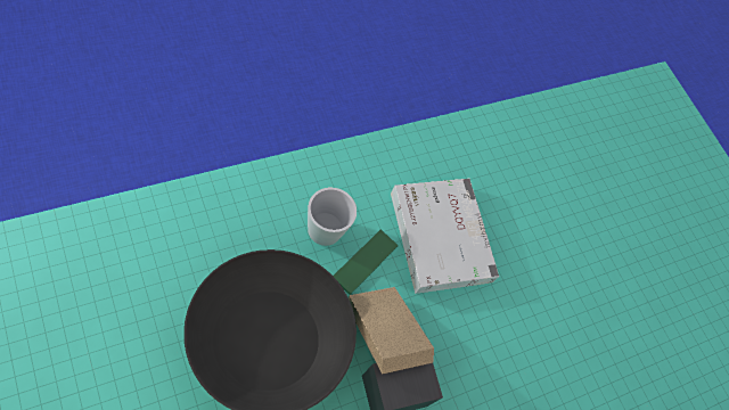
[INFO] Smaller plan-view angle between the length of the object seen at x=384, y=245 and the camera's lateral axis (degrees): 48°
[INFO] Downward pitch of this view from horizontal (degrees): 61°
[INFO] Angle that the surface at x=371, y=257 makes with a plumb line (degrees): 90°
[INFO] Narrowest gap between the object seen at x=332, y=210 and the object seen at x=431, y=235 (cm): 7.5 centimeters
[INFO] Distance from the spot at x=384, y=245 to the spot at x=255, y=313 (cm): 19.2 centimeters
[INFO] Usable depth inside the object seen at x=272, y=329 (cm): 4.6 centimeters
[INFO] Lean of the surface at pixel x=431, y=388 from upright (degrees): 90°
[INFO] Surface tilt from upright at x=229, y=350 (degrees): 90°
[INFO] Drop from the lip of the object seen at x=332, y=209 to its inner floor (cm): 5.5 centimeters
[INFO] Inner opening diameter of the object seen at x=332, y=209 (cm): 5.5 centimeters
